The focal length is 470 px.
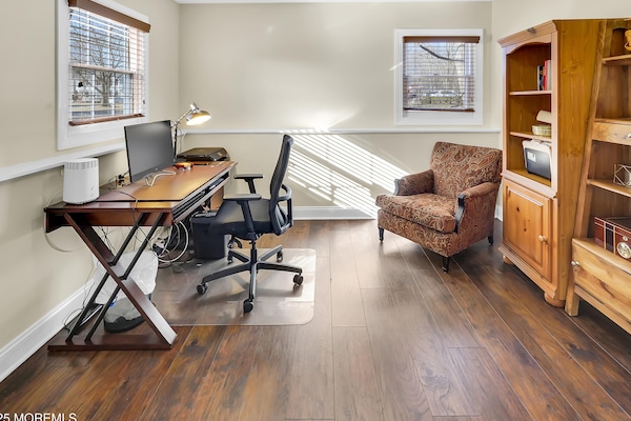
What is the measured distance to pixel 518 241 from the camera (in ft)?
10.8

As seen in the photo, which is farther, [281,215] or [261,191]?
[261,191]

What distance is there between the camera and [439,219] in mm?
3462

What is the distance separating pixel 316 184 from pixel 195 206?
250 cm

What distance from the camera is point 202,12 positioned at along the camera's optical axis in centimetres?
479

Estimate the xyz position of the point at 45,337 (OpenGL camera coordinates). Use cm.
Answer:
(-140, -66, -239)

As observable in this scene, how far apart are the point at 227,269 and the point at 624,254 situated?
222 centimetres

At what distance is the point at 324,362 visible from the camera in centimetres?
217

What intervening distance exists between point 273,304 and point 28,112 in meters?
1.65

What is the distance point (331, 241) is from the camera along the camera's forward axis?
425 cm

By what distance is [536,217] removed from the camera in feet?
9.71

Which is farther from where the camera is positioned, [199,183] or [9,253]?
[199,183]

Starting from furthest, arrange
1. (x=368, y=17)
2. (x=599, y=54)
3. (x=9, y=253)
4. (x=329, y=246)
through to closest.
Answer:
1. (x=368, y=17)
2. (x=329, y=246)
3. (x=599, y=54)
4. (x=9, y=253)

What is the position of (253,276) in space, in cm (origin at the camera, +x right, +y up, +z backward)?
(-40, -42, -299)

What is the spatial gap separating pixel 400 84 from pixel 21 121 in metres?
3.64

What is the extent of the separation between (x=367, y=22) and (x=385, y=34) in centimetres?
22

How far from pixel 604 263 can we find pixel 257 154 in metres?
3.44

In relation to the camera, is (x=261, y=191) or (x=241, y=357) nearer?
(x=241, y=357)

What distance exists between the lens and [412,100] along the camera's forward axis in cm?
497

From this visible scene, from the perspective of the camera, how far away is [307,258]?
12.3 ft

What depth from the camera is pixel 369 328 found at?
252cm

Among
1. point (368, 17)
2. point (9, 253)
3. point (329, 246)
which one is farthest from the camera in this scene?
point (368, 17)

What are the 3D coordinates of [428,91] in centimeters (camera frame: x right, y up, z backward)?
(119, 126, -496)
